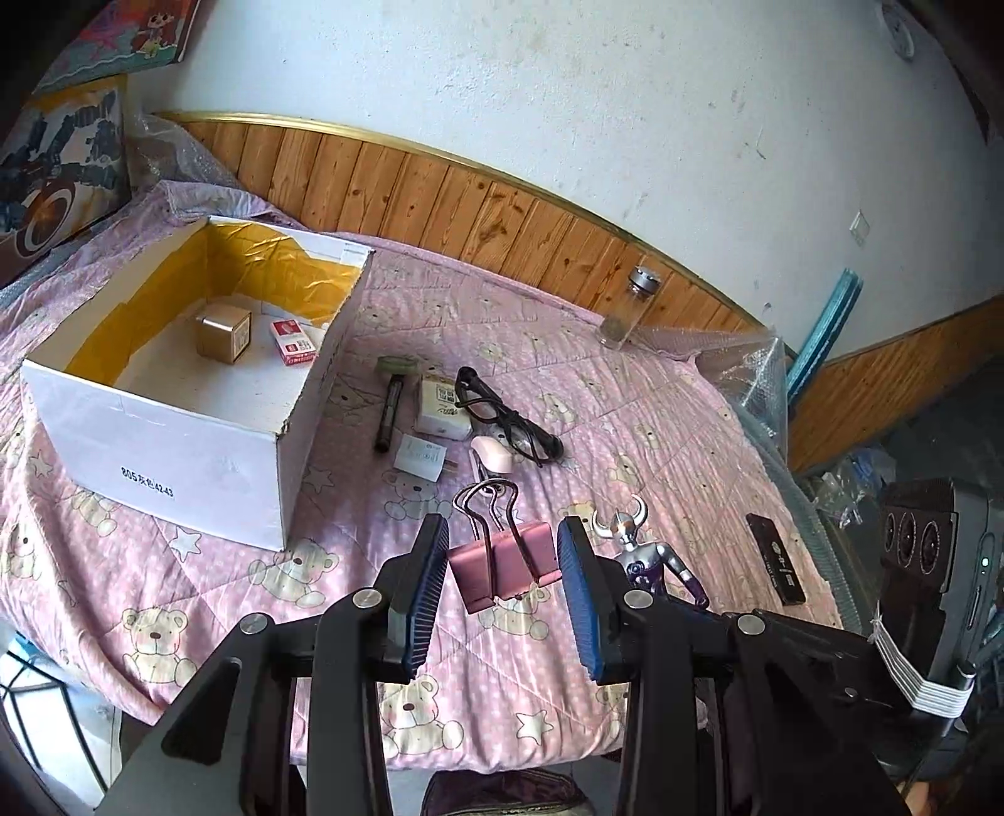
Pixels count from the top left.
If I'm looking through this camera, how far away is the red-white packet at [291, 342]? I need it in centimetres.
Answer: The depth is 37.4 centimetres.
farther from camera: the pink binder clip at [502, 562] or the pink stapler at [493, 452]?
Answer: The pink stapler, I'd say.
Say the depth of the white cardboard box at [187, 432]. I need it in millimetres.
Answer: It's roughly 151 millimetres from the lens.
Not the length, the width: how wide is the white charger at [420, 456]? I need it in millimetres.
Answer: Something like 43 millimetres.
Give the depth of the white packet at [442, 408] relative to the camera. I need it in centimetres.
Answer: Roughly 38.7 centimetres from the viewpoint.
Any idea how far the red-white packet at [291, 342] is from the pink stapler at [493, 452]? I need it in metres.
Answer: That's roughly 0.254 metres.
